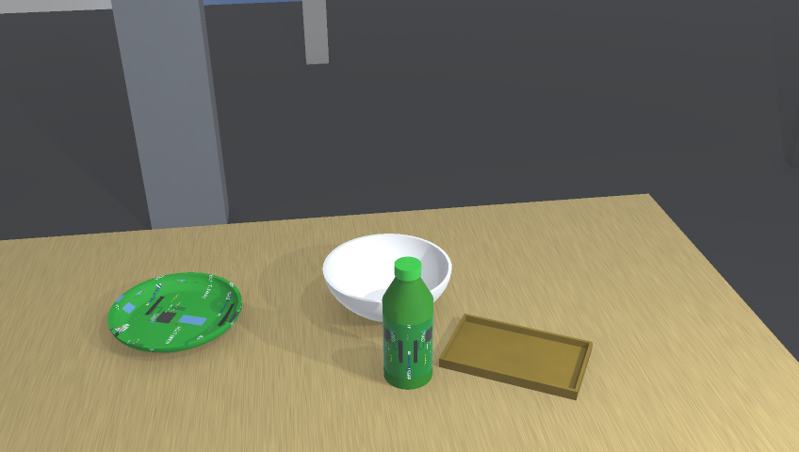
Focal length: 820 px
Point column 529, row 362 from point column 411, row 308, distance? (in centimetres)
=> 18.4
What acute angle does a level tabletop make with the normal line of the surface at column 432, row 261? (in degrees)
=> 26
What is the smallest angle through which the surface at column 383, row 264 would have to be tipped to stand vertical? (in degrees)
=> 40
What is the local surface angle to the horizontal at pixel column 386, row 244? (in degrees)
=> 71
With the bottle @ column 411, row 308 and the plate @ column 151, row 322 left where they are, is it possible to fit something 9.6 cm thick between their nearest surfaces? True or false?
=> True
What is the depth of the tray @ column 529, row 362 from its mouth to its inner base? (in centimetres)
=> 0.9
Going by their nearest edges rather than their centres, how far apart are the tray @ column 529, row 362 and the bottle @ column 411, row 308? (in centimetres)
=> 1.0
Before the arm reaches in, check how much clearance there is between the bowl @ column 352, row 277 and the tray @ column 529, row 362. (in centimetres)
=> 3.9
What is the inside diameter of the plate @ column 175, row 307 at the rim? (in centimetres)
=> 15.9
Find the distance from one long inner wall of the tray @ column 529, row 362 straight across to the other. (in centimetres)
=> 9.2
